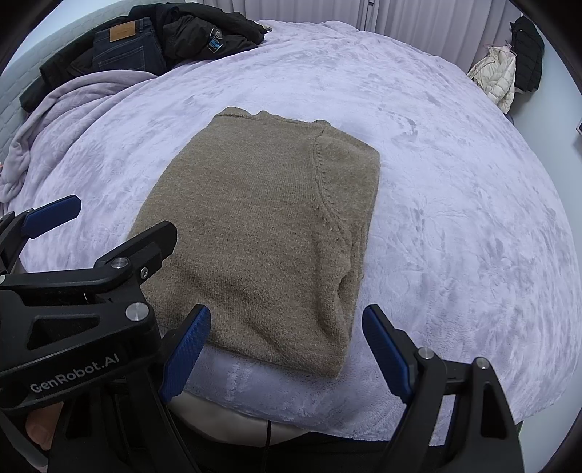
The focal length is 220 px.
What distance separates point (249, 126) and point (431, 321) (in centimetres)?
28.2

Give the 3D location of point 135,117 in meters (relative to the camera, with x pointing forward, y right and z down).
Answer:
(0.325, -0.310, -0.269)

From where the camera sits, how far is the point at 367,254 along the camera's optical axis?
0.613ft

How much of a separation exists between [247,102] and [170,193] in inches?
10.10

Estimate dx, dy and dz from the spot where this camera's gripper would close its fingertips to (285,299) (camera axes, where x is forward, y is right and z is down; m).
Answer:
(0.005, -0.001, -0.005)

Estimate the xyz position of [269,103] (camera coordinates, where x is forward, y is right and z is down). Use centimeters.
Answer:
(32.0, -2.6, -24.5)

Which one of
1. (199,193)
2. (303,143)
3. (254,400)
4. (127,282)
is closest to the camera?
(127,282)

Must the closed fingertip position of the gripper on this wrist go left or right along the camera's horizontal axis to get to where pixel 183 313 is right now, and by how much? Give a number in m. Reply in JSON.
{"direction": "left", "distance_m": 0.068}

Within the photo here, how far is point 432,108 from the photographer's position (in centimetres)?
33.8

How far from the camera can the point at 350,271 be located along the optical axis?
5.47 inches

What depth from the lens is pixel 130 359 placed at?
52 millimetres

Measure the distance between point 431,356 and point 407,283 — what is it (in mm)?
118

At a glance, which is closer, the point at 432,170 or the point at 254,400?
the point at 254,400

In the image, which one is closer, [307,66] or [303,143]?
[303,143]

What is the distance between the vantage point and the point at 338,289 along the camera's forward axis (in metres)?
0.132

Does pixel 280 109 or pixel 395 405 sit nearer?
pixel 395 405

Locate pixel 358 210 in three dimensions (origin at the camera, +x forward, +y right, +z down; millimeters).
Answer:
(153, 52, -27)

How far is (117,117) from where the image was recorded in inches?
13.20

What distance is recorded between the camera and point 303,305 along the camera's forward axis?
13.3cm

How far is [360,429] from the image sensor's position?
0.423ft

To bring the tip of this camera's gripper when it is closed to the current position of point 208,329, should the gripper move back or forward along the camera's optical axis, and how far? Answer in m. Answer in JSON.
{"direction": "back", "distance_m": 0.025}

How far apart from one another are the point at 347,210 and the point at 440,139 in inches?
12.36

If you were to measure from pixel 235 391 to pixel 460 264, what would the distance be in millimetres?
238

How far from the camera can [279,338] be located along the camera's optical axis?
4.90 inches

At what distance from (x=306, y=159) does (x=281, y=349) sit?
0.518 ft

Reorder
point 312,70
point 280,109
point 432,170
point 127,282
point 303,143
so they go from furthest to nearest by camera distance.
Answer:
1. point 312,70
2. point 280,109
3. point 432,170
4. point 303,143
5. point 127,282

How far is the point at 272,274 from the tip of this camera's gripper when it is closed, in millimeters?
25
